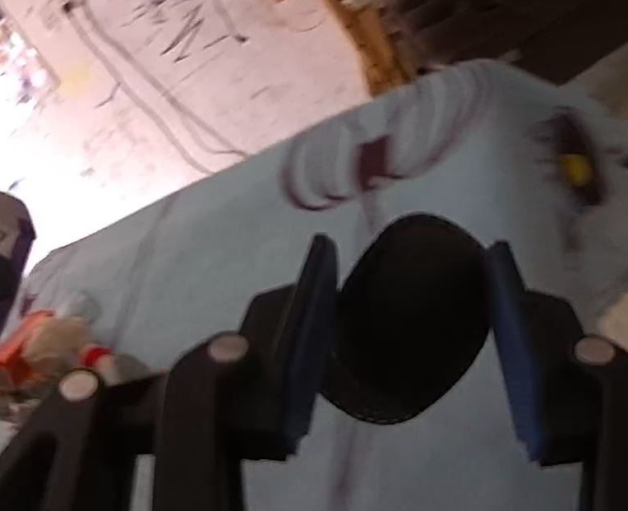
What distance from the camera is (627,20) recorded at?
2.714 feet

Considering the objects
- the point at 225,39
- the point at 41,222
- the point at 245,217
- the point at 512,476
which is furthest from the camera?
the point at 41,222

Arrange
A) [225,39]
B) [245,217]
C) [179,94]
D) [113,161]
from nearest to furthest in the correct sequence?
[245,217]
[225,39]
[179,94]
[113,161]

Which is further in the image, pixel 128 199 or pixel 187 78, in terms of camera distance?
pixel 128 199

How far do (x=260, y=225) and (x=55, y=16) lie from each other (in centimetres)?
161.9

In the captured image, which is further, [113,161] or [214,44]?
[113,161]

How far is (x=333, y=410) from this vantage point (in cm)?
20.2

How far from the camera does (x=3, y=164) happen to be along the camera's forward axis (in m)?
1.891

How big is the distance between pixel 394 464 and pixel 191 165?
5.853 feet

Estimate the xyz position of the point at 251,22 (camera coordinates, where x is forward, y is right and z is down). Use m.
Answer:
(1.469, -0.218, -0.715)

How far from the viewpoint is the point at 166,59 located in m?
1.559

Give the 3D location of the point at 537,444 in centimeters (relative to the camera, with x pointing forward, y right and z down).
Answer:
(6.7, 3.1, 3.0)

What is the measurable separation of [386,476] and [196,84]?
1.641m

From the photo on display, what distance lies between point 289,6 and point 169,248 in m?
1.295

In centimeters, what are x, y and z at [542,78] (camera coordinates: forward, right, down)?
(90.5, 46.3, -35.0)

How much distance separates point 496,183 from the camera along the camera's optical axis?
0.220 m

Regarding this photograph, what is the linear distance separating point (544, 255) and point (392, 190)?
93mm

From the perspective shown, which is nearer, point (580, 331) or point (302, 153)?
point (580, 331)

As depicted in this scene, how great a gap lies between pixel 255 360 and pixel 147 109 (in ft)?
5.851

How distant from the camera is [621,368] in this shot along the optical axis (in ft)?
0.228

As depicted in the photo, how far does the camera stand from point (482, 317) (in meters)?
0.116

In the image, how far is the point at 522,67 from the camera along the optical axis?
885mm

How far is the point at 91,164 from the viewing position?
73.29 inches
